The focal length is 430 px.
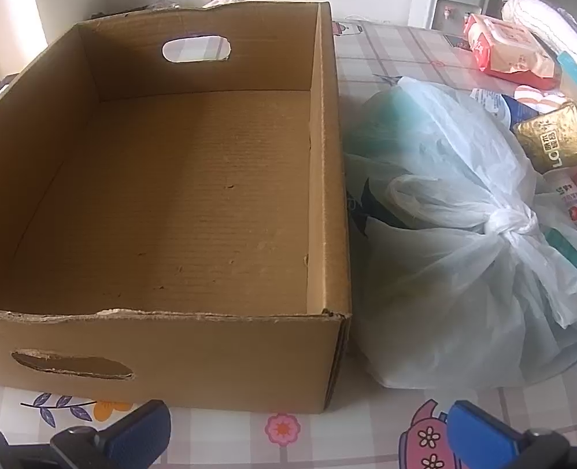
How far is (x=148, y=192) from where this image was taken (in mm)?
367

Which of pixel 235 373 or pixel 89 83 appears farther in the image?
pixel 89 83

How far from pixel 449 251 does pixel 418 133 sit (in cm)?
8.7

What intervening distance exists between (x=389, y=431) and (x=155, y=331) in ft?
0.509

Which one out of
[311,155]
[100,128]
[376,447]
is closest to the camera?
[376,447]

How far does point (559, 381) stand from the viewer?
0.255m

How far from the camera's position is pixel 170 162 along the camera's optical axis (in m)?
0.394

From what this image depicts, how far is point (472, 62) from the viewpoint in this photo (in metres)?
0.582

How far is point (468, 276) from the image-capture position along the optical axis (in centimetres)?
21.5

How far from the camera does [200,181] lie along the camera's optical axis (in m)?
0.374

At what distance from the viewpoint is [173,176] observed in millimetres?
381

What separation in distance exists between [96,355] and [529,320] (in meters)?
0.241

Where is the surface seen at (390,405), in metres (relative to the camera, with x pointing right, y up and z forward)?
(0.063, -0.104, 0.245)

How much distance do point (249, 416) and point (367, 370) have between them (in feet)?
0.251

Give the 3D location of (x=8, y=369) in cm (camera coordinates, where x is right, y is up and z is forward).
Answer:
(-17.6, -7.6, 21.8)

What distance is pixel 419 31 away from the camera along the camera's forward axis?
0.654 metres

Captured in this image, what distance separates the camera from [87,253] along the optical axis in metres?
0.321

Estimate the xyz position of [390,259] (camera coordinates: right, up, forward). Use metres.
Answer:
(0.055, -0.013, 0.229)

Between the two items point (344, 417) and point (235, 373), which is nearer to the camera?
point (235, 373)

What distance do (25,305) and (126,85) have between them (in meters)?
0.299

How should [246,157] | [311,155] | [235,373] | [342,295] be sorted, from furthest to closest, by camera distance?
[246,157], [311,155], [235,373], [342,295]

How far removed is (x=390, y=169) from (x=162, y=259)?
0.177 metres

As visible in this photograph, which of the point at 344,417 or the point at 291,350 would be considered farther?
the point at 344,417
